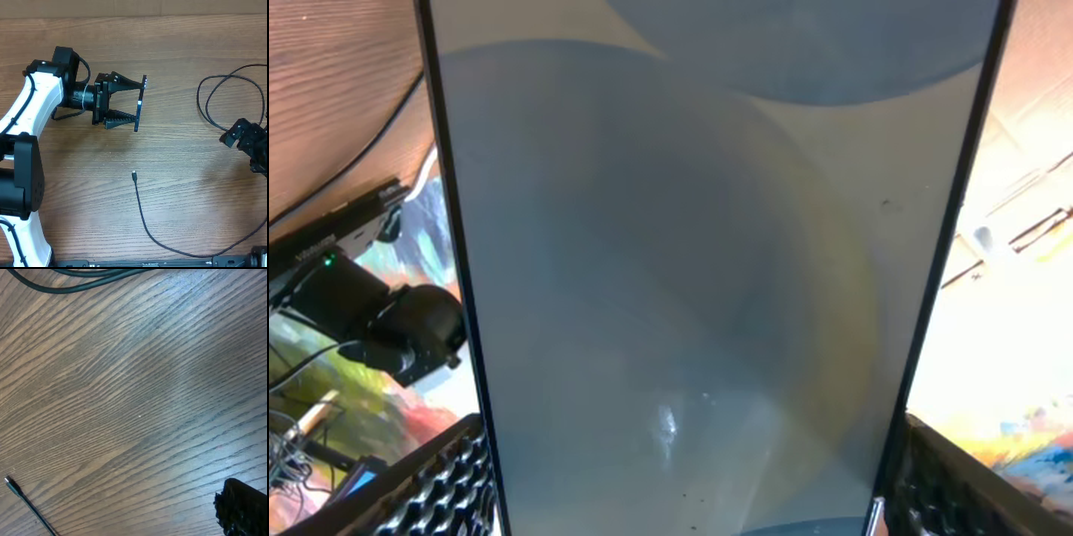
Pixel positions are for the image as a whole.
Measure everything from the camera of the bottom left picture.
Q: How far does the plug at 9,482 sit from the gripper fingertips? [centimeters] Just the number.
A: 27.6
